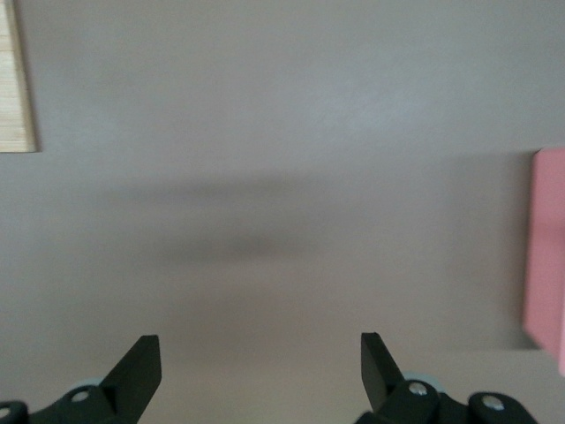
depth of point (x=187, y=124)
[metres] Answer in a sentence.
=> Point (x=187, y=124) has a depth from the camera of 0.538 m.
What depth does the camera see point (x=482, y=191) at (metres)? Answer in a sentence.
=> Seen from the camera, point (x=482, y=191) lies at a depth of 0.524 m.
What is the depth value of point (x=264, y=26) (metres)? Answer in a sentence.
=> Point (x=264, y=26) has a depth from the camera of 0.502 m.
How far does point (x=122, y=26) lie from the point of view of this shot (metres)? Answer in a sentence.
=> The camera is separated from point (x=122, y=26) by 0.517 m.
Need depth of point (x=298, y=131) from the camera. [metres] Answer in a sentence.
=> Point (x=298, y=131) sits 0.528 m from the camera.
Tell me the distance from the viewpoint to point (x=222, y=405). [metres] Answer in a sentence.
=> Point (x=222, y=405) is at a depth of 0.632 m.
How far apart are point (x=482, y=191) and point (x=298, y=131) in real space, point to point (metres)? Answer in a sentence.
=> Taking depth into account, point (x=482, y=191) and point (x=298, y=131) are 0.298 m apart.
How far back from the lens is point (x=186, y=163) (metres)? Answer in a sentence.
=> The camera is separated from point (x=186, y=163) by 0.550 m.
